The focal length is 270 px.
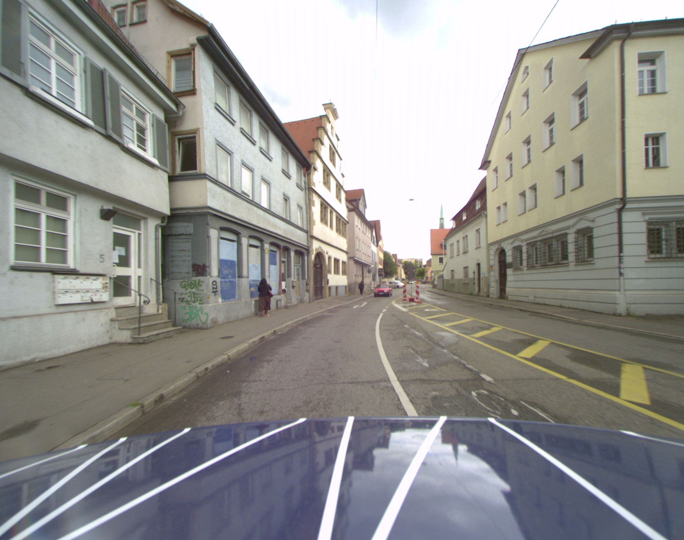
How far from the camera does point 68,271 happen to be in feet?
19.7

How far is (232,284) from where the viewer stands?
1062 centimetres

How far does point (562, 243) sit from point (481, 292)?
11.4 m

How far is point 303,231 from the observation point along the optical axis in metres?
18.0

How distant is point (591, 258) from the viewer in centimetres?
1199

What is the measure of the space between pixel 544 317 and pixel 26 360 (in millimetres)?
16092

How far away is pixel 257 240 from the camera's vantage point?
12.3 metres

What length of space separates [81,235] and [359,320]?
30.2 ft

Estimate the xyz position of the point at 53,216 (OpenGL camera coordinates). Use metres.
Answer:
(-5.80, 1.07, -5.77)

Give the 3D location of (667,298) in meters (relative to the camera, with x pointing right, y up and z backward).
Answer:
(12.32, -1.08, -9.81)

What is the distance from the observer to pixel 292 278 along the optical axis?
52.6 ft

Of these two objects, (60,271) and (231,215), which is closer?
(60,271)

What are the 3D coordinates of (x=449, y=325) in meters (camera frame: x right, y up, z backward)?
(4.05, -2.07, -9.98)

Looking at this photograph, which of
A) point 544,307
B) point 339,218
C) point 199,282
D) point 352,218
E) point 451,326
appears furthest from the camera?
point 352,218

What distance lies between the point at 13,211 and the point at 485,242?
25.5 meters

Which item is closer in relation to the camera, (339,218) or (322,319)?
(322,319)

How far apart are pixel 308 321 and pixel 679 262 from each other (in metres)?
14.6

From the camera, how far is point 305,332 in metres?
9.48

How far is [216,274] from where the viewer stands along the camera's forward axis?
9360mm

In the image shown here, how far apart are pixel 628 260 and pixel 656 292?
1.53m

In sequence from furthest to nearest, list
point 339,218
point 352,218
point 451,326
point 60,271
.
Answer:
point 352,218, point 339,218, point 451,326, point 60,271

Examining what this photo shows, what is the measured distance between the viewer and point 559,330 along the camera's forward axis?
8880 millimetres
